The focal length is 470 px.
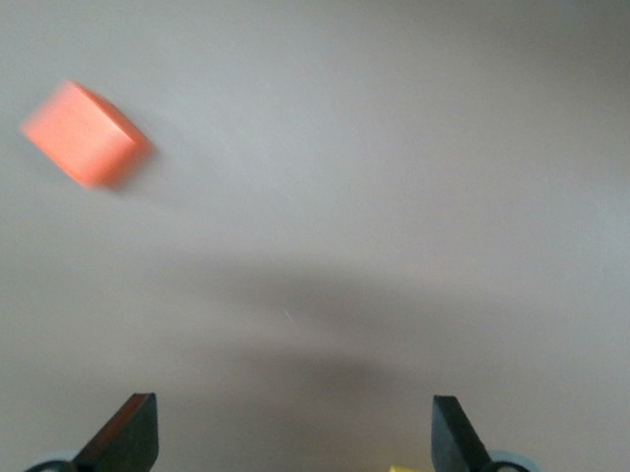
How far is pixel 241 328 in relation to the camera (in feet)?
1.271

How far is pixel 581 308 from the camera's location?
40.0 centimetres

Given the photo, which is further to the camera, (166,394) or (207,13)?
(166,394)

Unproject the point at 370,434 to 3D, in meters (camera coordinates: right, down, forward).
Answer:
(0.048, 0.170, 0.400)

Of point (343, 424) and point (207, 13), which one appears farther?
point (343, 424)

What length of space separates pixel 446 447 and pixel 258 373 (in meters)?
0.278

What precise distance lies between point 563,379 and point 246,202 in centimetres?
31.4

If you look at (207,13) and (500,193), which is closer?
(207,13)

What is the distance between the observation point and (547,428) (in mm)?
407

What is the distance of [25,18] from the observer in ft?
1.176

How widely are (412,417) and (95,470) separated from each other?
0.332 m

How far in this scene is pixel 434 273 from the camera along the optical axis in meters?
0.391

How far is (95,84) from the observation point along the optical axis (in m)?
0.365

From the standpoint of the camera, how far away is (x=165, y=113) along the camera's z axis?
369 mm

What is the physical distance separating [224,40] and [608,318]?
401 millimetres

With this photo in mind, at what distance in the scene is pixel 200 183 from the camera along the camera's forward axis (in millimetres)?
375

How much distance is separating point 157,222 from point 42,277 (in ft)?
0.334

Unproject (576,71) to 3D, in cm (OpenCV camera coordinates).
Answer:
(21.9, -13.8, 38.1)

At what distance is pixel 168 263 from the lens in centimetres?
38.0

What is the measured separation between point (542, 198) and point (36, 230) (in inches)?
16.34

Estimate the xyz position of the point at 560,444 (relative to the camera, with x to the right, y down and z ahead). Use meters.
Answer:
(0.218, 0.186, 0.409)
